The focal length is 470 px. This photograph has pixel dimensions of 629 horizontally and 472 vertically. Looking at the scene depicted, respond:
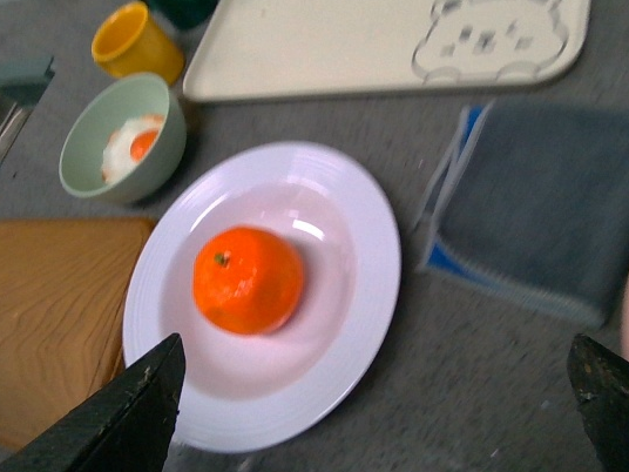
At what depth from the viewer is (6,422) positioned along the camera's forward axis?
1.325 feet

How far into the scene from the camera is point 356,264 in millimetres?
309

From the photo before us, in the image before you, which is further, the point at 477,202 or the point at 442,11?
the point at 442,11

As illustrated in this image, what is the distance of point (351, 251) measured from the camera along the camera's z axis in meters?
0.320

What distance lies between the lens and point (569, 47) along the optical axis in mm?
322

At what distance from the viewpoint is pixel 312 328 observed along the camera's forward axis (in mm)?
318

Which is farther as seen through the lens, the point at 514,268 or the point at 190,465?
the point at 190,465

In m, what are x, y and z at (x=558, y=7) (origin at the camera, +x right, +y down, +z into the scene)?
(0.182, -0.171, 0.343)

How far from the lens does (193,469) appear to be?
323 millimetres

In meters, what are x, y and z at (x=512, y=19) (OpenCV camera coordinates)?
(0.154, -0.169, 0.358)

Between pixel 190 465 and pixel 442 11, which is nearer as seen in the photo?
pixel 190 465

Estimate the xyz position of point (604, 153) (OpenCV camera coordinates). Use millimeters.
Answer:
(171, -49, 269)

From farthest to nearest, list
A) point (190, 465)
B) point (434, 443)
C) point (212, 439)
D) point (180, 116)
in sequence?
point (180, 116) > point (190, 465) > point (212, 439) > point (434, 443)

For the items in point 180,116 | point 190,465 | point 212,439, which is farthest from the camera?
point 180,116

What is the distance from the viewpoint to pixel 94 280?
43.2cm

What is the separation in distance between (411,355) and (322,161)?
0.154 m

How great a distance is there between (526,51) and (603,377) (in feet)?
1.045

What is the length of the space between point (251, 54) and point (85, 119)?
0.604 feet

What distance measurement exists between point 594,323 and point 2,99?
896 millimetres

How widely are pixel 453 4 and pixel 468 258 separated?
239 millimetres

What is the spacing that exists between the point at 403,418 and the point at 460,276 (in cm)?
9.3

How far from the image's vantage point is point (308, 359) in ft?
0.997

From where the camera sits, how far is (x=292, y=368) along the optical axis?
30.6cm
